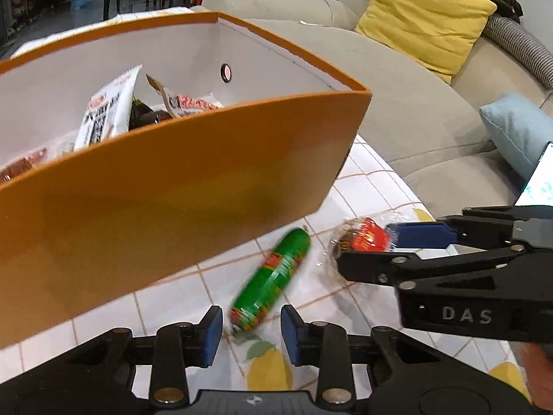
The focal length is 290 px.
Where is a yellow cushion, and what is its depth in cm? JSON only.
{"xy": [400, 25], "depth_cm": 64.9}
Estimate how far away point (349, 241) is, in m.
0.17
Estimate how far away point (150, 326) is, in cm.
17.0
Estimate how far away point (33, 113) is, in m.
0.21
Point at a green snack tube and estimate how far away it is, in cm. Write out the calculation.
Location: (264, 288)
Edges: (257, 270), (283, 289)
Size in the image = sqrt((283 - 257)**2 + (289 - 270)**2) = 32 px
Real size ~ 2.0 cm
Distance from the camera = focal length * real size / size in the image = 290 * 2.0 / 32 = 18.1 cm
